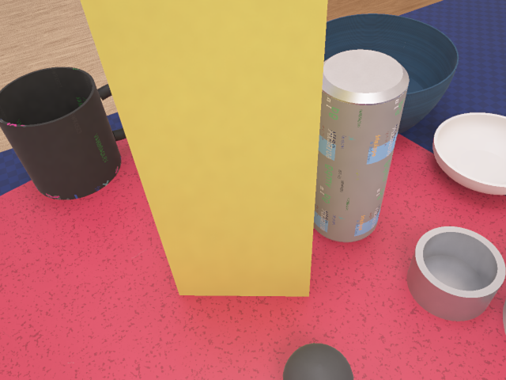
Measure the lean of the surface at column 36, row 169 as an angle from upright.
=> around 1°
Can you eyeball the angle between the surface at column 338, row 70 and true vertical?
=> around 90°
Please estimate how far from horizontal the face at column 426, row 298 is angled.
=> around 90°
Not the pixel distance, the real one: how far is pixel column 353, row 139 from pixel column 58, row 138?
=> around 8.6 in
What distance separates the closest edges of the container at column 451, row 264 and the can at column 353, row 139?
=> around 1.4 in
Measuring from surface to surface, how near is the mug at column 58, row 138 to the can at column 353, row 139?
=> around 6.4 in
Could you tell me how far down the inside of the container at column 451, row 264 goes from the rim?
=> around 1.1 in
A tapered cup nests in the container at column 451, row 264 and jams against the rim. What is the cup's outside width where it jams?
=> around 1.8 in
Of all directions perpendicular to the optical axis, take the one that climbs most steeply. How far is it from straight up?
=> around 47°
